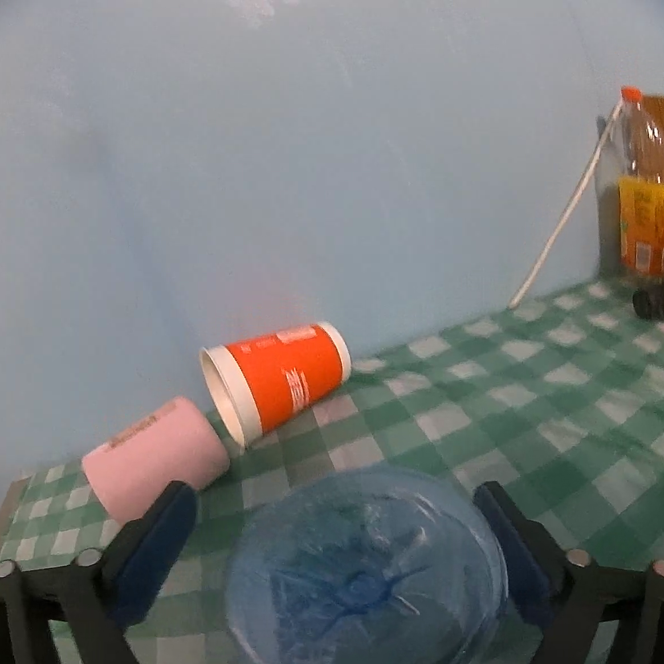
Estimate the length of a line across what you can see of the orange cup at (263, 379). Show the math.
Physical span ≈ 13.3 cm
Opposite edges: (214, 402), (345, 343)
Span in the image = √((345 - 214)² + (402 - 343)²) = 144 px
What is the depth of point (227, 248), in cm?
28.6
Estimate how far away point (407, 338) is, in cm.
36.7
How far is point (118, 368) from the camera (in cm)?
31.5
